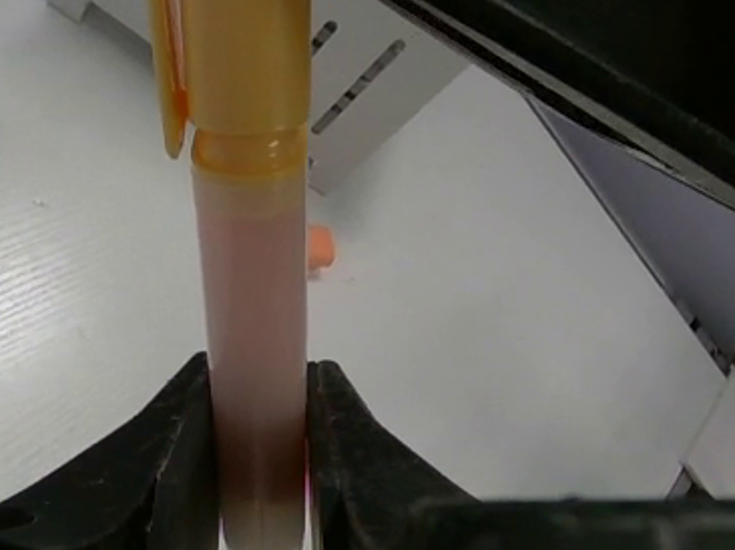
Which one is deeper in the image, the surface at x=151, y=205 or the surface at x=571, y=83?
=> The surface at x=151, y=205
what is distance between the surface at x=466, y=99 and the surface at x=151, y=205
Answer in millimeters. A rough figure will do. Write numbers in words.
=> Three hundred seven millimetres
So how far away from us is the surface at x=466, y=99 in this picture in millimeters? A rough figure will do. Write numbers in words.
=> Six hundred thirteen millimetres
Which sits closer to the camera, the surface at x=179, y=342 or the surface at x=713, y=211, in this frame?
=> The surface at x=179, y=342
